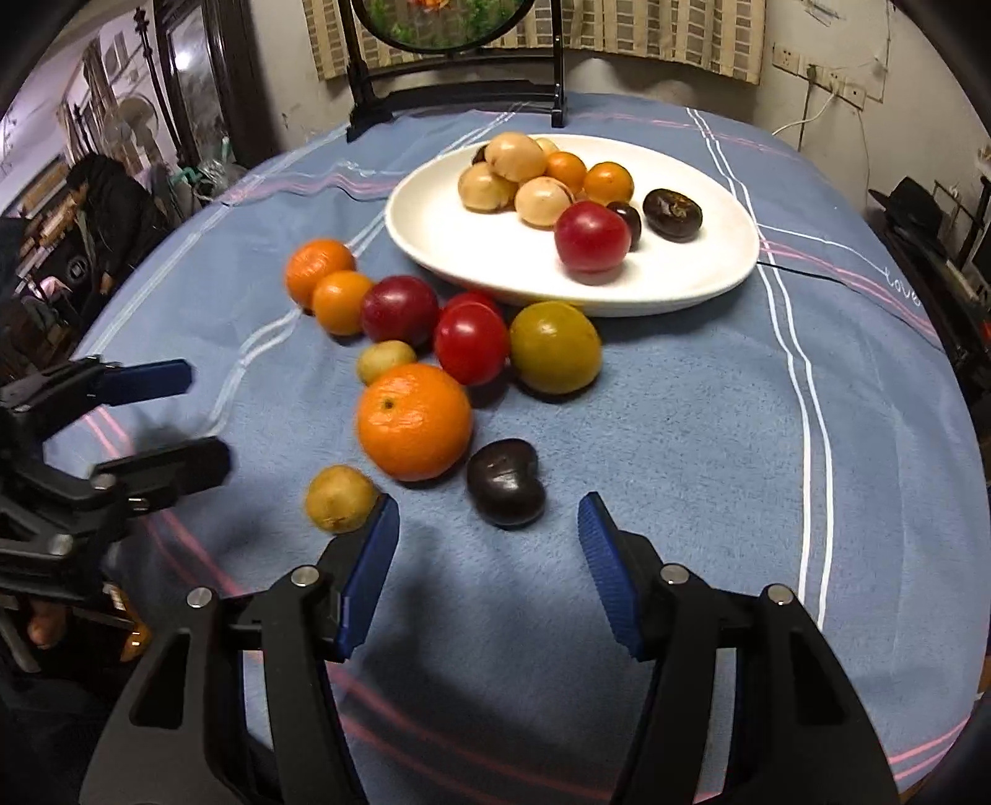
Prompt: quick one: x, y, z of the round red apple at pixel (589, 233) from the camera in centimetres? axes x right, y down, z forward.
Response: (5.1, -8.9, 17.8)

